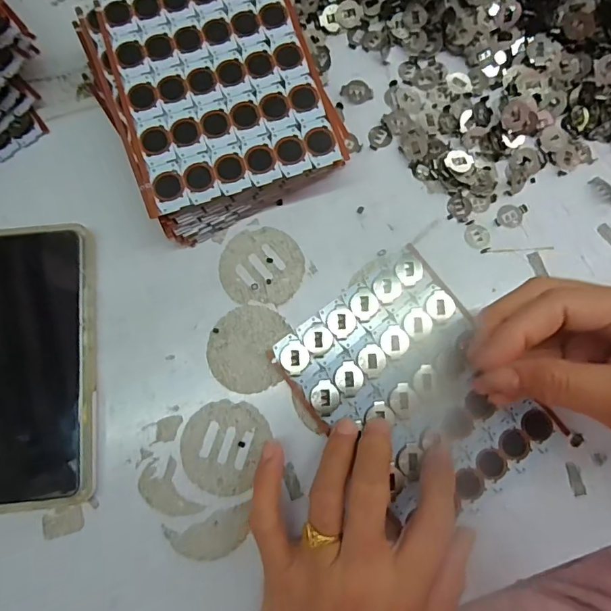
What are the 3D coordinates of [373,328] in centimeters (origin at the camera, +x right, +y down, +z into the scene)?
(4.2, 1.4, 28.3)

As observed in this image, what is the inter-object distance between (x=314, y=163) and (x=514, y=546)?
0.247m

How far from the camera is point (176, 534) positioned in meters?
0.262

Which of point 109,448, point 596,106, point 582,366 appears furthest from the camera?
point 596,106

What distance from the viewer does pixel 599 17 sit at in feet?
0.973

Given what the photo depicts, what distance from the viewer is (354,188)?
30.5 centimetres

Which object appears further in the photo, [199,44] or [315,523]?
[199,44]

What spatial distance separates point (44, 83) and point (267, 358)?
0.830 ft

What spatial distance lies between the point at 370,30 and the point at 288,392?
26.5 cm

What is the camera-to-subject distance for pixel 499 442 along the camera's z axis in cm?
27.1

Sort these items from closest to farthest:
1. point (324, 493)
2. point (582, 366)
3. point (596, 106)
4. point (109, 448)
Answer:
point (582, 366) < point (324, 493) < point (109, 448) < point (596, 106)

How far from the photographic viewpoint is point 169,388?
10.95 inches

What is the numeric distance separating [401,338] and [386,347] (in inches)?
0.43

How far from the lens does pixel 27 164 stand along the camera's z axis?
0.311 m

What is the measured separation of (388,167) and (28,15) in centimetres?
28.5

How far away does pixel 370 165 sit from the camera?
30.9 centimetres

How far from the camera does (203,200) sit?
0.258 meters

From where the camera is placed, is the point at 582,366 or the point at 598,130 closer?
the point at 582,366

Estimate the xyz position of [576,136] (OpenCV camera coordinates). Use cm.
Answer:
(18.7, -11.6, 31.3)

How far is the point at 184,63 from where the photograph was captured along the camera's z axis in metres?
0.276

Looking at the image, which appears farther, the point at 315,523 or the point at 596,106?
the point at 596,106

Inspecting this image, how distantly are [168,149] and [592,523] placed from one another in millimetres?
329

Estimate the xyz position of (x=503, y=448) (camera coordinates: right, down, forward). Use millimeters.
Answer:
(118, 85, 271)
